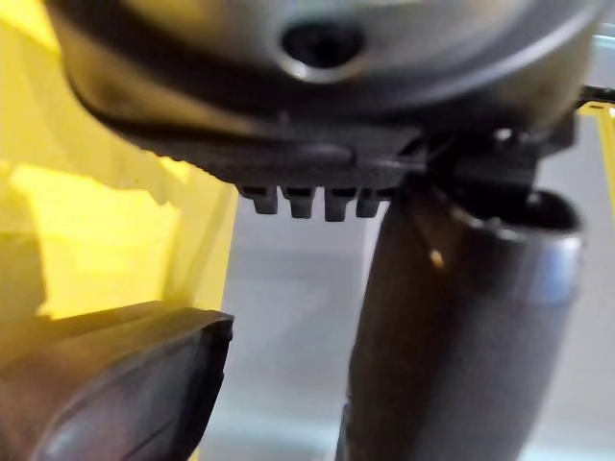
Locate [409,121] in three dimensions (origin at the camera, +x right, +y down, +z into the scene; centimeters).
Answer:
(1.5, -2.1, 4.9)

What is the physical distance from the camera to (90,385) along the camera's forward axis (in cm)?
10.6

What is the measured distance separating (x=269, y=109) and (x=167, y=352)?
0.163 metres

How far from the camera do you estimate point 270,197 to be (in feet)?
0.387

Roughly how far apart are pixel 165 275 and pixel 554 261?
29.1cm

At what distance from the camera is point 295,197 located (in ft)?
0.389

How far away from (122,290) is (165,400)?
9.0 cm

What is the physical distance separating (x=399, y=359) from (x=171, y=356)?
15.7cm

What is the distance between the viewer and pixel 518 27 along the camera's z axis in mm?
38

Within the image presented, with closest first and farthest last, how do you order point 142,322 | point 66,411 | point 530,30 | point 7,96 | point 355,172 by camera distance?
point 530,30, point 355,172, point 66,411, point 7,96, point 142,322

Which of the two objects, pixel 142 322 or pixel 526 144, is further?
pixel 142 322

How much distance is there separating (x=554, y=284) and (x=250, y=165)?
5.6 centimetres

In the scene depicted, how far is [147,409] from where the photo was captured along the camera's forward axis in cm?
15.7

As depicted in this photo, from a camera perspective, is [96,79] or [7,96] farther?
[7,96]

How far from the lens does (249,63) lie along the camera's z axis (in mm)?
42

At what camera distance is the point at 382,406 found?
0.065 meters

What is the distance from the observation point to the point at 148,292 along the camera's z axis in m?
0.247

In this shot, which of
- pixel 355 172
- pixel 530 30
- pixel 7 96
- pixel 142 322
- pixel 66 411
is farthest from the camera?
pixel 142 322

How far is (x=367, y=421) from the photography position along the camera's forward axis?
0.071 m

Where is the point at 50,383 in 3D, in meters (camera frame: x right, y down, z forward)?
(-0.092, 0.047, 0.097)

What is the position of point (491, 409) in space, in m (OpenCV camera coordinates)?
(0.031, 0.029, 0.051)

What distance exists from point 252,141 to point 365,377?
59 millimetres

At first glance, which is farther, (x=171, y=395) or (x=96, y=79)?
(x=171, y=395)
